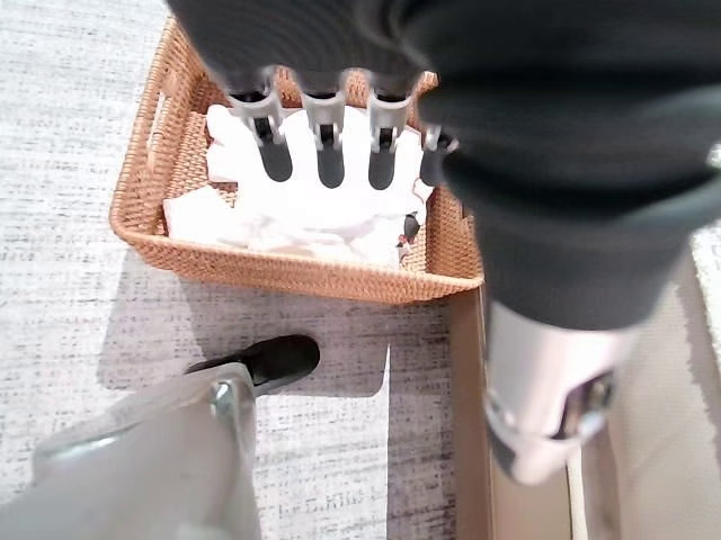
Can you estimate how far the surface at column 496, row 242 is from the surface at column 355, row 232?
=> about 36.2 centimetres
Need depth of the surface at column 682, row 377 from the camera.
=> about 30.3 centimetres
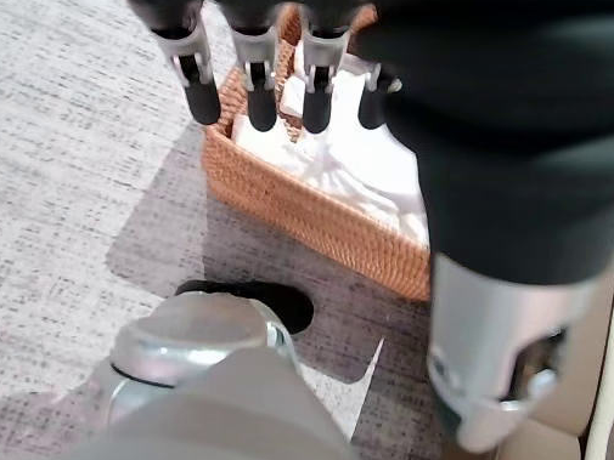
Can you estimate how far the surface at column 336, row 430 is from the surface at column 283, row 104?
=> about 43.0 centimetres
Need depth of the surface at column 573, row 401 from the camera.
=> about 35.9 centimetres
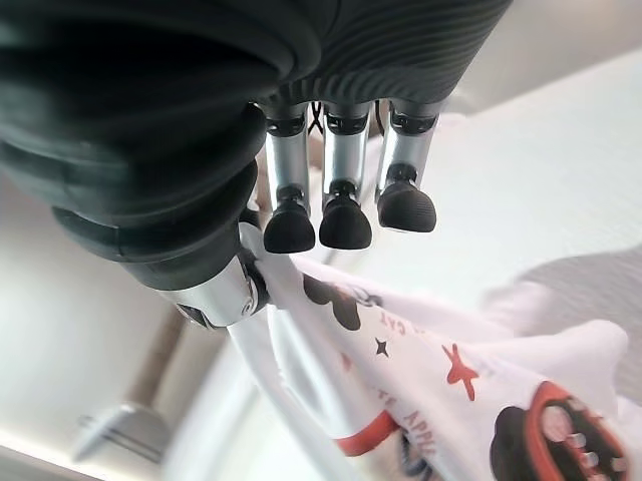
Can you estimate how far the surface at column 130, row 200 is from the surface at column 422, row 215?
=> about 10.8 centimetres
Need depth of the surface at column 449, row 31 from the camera.
=> about 7.0 centimetres
